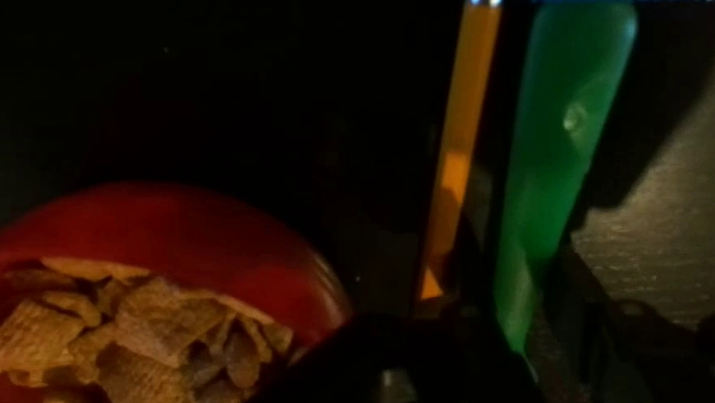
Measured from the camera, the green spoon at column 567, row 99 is 12 centimeters away.
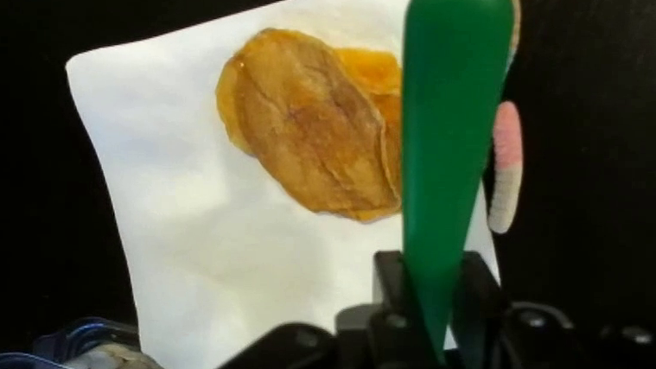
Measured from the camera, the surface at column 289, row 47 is 27 centimeters away.
